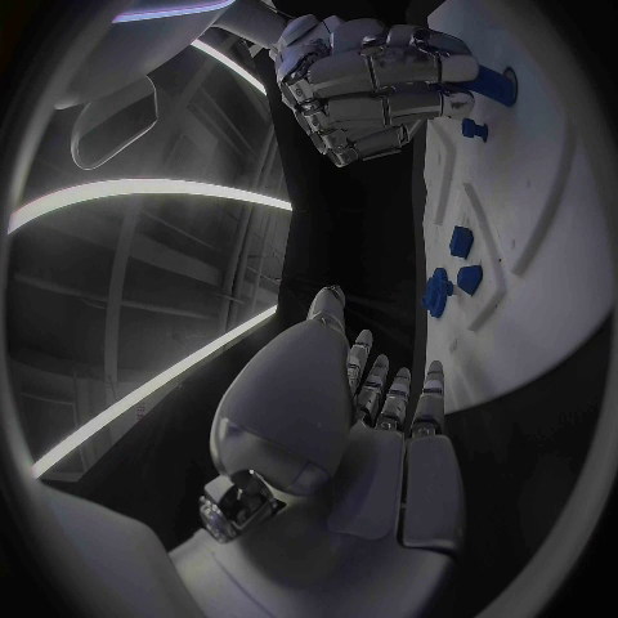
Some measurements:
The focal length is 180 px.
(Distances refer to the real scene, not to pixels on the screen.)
Kindly provide the distance between the spot at pixel [451, 166] and the spot at pixel [446, 161].
0.009 m

How far away does the spot at pixel [446, 161] sit from the point where this was shot?
0.156 m

What's the camera depth reading for the spot at pixel [460, 337]?
0.141 m

Less than 0.1 m between the lens and the spot at pixel [442, 182]?
No

